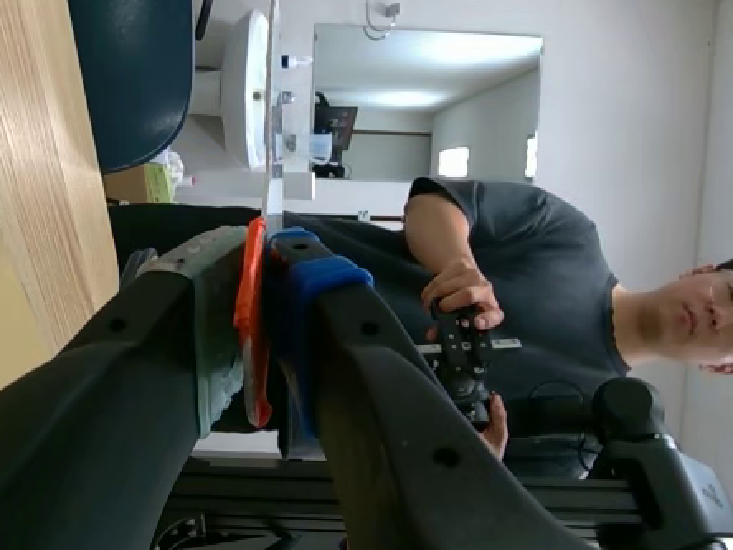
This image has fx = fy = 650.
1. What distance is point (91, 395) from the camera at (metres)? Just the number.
0.072
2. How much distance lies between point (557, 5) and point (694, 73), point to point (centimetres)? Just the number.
64.1
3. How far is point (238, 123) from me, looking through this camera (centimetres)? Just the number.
225.1
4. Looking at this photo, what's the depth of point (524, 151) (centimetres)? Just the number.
278.2
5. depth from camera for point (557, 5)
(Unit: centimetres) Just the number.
264.2
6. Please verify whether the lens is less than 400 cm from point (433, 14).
Yes.
